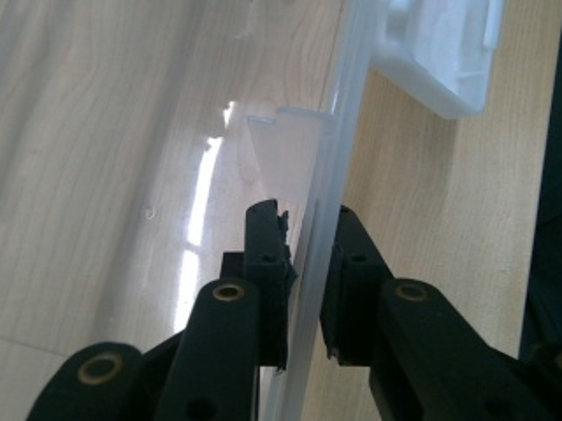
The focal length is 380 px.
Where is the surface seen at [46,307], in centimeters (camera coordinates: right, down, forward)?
(-11.1, 4.6, 17.3)

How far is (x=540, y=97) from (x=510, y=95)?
14mm

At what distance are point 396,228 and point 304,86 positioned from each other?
3.24 inches

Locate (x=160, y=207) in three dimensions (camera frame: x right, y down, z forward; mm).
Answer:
(-58, -1, 181)

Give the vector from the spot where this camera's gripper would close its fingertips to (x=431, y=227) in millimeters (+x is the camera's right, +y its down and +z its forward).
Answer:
(66, 0, 66)

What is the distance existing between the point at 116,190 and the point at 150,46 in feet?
0.254

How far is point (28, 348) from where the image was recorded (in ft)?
0.555

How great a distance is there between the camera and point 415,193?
0.596 feet

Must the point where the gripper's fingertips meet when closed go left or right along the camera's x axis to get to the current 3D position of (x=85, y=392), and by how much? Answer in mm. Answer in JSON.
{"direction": "left", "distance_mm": 30}

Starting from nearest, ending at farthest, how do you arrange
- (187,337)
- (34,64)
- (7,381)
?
(187,337) → (7,381) → (34,64)

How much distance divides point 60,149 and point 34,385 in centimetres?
11.2

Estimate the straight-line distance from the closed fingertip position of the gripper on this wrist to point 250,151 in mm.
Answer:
83

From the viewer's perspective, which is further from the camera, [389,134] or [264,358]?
[389,134]

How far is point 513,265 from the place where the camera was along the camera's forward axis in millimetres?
177

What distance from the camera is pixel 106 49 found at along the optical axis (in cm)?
19.3

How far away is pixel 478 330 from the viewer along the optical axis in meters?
0.174

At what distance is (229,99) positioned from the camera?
0.623ft

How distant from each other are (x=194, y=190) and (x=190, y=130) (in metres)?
0.030

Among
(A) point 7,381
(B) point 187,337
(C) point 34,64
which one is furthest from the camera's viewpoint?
(C) point 34,64

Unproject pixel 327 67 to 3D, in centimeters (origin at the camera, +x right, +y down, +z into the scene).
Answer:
(2.3, -7.2, 19.3)

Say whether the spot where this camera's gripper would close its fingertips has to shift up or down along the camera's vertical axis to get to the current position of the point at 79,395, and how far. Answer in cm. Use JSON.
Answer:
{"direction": "down", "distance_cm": 1.8}

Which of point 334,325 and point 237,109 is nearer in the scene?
point 334,325

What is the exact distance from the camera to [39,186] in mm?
181

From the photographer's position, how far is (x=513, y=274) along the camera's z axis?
0.176 meters

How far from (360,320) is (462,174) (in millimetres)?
130

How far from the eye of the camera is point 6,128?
0.185 metres
